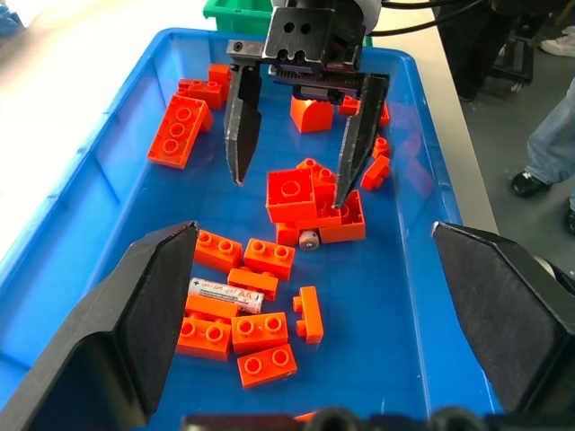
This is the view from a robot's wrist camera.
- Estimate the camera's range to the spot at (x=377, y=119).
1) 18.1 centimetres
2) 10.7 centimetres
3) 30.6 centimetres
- 1
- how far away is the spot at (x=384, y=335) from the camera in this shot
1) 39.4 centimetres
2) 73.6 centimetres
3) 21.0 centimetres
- 3
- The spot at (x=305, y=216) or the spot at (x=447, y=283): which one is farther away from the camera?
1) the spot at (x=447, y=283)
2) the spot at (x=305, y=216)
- 2
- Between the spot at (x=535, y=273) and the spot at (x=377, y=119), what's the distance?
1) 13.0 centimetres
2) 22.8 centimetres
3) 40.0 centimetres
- 1
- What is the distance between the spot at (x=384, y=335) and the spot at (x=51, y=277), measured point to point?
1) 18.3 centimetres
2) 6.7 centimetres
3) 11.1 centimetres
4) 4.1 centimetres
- 1
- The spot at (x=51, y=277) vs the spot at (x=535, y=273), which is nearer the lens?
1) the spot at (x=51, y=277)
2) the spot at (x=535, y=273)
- 2
